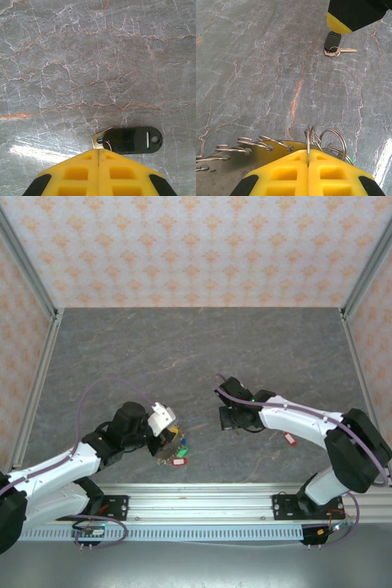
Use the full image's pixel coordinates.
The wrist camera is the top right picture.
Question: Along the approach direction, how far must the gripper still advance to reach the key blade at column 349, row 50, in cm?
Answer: About 19.1 centimeters.

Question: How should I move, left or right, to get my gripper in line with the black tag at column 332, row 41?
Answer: Right.

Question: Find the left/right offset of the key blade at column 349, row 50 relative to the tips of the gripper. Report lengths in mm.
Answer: Right by 63 millimeters.

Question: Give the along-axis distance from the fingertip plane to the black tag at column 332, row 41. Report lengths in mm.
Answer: About 192 millimeters.

